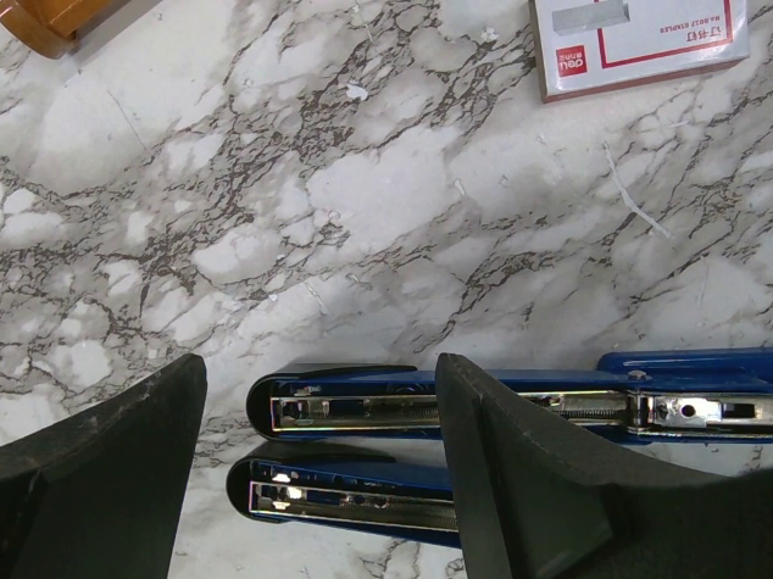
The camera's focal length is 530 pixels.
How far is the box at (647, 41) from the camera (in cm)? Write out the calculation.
True size ≈ 6.9 cm
Edges: (538, 51), (747, 33)
Size in pixels = sqrt((747 - 538)^2 + (51 - 33)^2) = 210 px
Depth = focal length * true size / size in pixels = 530 * 6.9 / 210 = 17.4 cm
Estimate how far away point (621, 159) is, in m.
0.200
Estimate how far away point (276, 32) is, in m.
0.217
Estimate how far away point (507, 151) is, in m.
0.207
